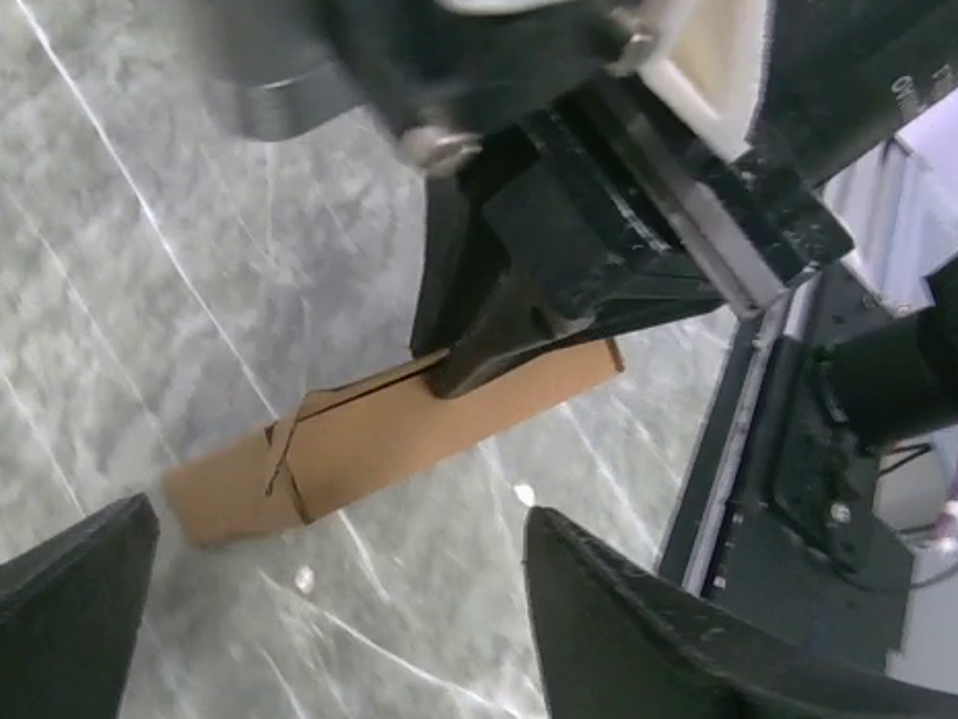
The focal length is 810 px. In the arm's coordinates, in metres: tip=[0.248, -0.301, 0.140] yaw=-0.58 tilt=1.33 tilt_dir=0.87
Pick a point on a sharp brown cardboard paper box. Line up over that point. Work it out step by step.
Sharp brown cardboard paper box: pixel (378, 431)
Where the gripper would land: (169, 630)
Offset right in the image: about 0.026 m
Offset up in the image: about 0.039 m
Image right, in the arm's axes = (cos(yaw), sin(yaw)) = (cos(-0.58), sin(-0.58)) = (0.836, -0.548)
Image up, in the arm's axes = (-sin(yaw), cos(yaw)) = (0.548, 0.836)
Move = offset right * image right + offset up * image up = 0.026 * (0.836, -0.548) + 0.039 * (0.548, 0.836) = (0.043, 0.018) m
Target = tip + move = (0.248, -0.301) + (0.043, 0.018) = (0.291, -0.283) m
Length of the move = sqrt(0.043^2 + 0.018^2) = 0.047 m
Lined up to begin with (within 0.02 m)? 0.047 >= 0.02, so no
